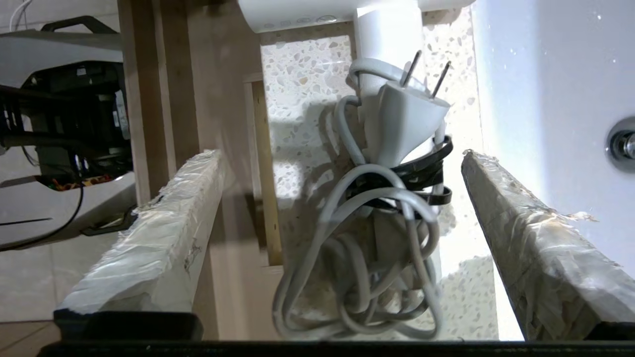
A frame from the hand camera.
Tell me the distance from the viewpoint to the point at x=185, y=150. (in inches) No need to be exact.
27

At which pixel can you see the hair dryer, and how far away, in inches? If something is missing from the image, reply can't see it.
x=387, y=124, 6 in

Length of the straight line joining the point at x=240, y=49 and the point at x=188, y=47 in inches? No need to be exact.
5

